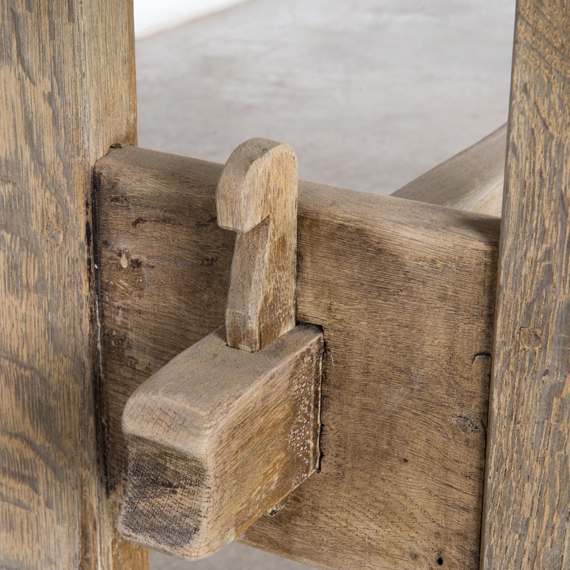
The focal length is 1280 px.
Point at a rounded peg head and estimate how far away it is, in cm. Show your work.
Location: (255, 183)
Edges: (224, 227), (282, 143)
Size in the image = √((282 - 224)² + (227 - 143)²) = 102 px
Physical size ≈ 5.0 cm
Distance from the camera = focal length · physical size / size in the image = 1280 · 5.0 / 102 = 62.7 cm
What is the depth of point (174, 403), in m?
0.62
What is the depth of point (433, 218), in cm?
65.5
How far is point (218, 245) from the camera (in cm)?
70.1
